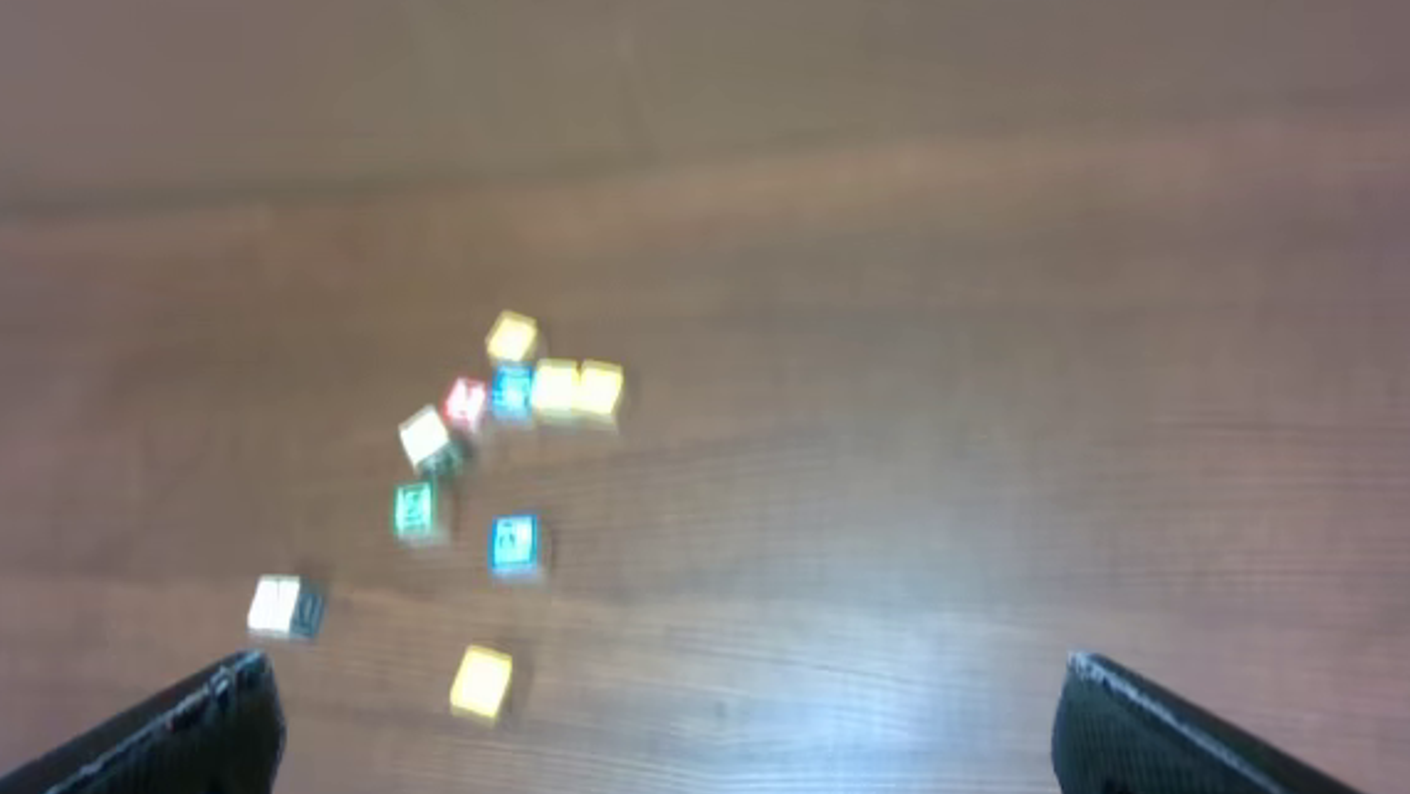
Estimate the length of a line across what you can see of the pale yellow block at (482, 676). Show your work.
Actual size: about 3.5 cm
Edge pixels: (473, 712), (490, 650)
Size in pixels = sqrt((490 - 473)^2 + (712 - 650)^2) = 64 px
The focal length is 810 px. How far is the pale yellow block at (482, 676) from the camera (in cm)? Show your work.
Depth = focal length * actual size / size in pixels = 810 * 3.5 / 64 = 44.3 cm
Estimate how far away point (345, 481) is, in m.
0.583
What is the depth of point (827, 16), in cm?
53.8
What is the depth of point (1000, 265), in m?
0.550
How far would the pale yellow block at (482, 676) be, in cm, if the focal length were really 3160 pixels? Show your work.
Depth = focal length * actual size / size in pixels = 3160 * 3.5 / 64 = 172.8 cm
